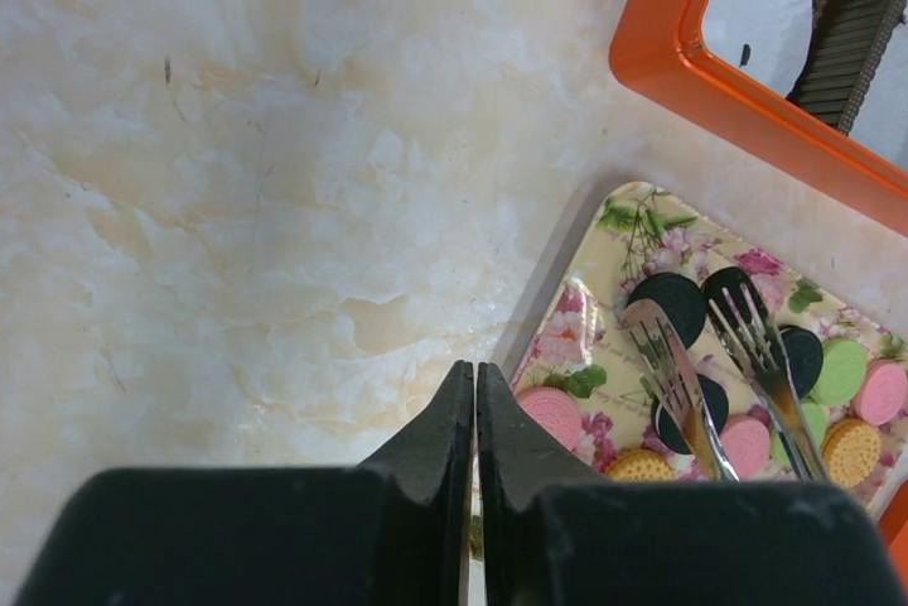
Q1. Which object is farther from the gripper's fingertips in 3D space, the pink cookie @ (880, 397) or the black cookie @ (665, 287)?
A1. the pink cookie

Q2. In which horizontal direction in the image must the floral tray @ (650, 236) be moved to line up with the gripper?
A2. left

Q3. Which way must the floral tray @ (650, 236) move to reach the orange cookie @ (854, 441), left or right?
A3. right

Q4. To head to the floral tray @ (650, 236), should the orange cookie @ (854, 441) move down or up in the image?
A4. up

